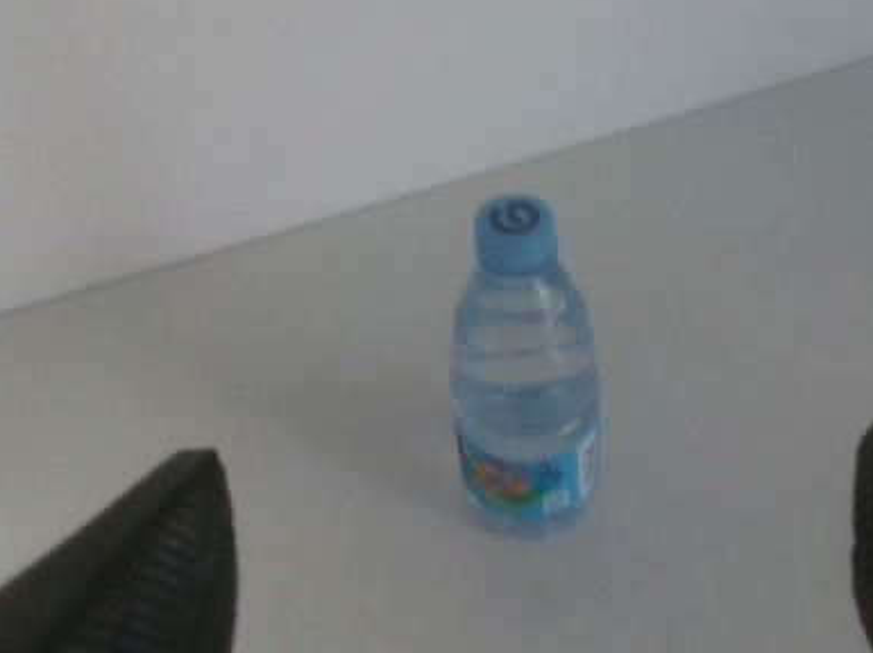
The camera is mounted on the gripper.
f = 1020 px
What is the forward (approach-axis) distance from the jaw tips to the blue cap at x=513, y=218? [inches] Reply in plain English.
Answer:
The forward offset of the blue cap at x=513, y=218 from the gripper's fingertips along the tool axis is 10.8 in.
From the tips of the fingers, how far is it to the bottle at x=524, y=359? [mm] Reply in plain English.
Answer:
From the end effector fingertips to the bottle at x=524, y=359 it is 299 mm.
